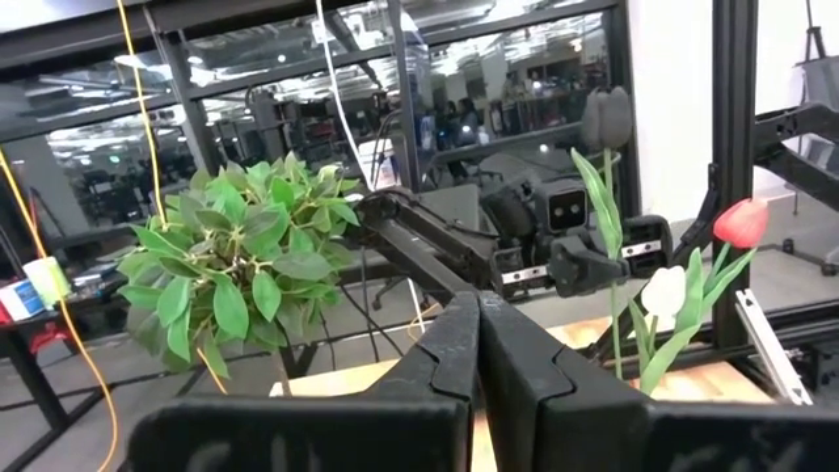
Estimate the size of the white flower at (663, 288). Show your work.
Real size ≈ 4.4 cm
Endpoints: (663, 268), (663, 316)
Size in pixels = 316 − 268 = 48 px
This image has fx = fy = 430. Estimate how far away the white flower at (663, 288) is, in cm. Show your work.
Depth = focal length × real size / size in pixels = 430 × 4.4 / 48 = 39.4 cm
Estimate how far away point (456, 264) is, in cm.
57.8
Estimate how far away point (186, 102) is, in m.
3.305
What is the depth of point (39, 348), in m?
3.172
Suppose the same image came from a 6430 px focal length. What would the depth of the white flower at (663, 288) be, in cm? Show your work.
Depth = focal length × real size / size in pixels = 6430 × 4.4 / 48 = 589.4 cm
